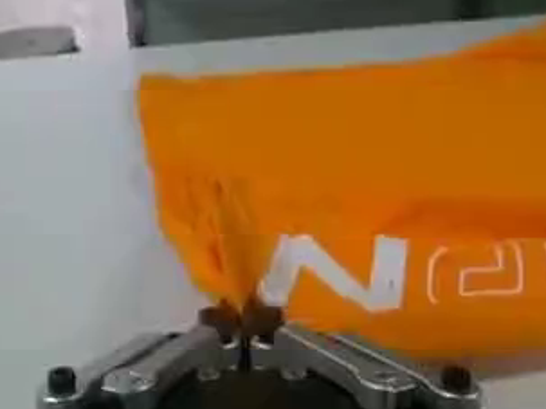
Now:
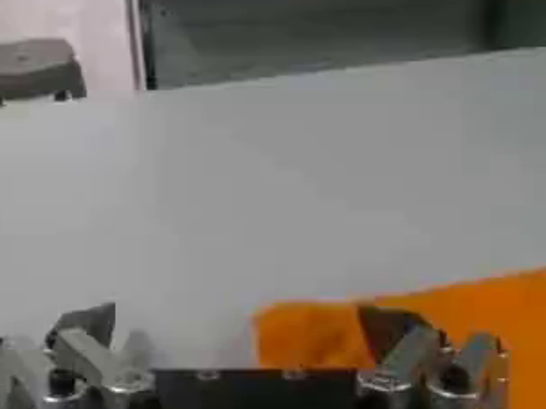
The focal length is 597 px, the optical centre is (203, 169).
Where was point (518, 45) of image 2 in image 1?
hidden
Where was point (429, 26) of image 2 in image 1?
[410, 23]
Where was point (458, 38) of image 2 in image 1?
hidden
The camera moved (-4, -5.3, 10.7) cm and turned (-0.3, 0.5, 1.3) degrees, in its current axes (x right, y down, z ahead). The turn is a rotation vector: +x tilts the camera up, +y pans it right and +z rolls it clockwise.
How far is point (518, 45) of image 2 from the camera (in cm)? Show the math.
Same point in image 1: hidden, so can't triangulate
Estimated depth: about 147.3 cm
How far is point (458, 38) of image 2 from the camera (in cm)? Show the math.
Same point in image 1: hidden, so can't triangulate
Estimated depth: about 160.1 cm
